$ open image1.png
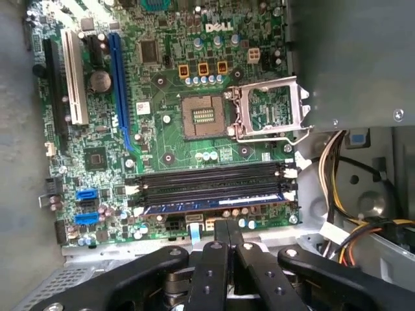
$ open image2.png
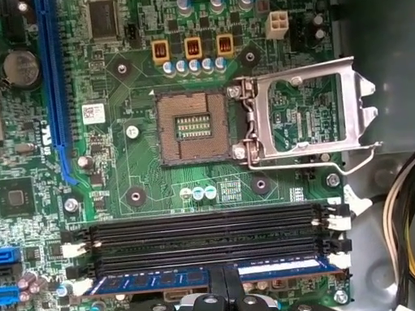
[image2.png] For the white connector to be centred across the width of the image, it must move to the left.
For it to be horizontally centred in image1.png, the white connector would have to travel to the right.
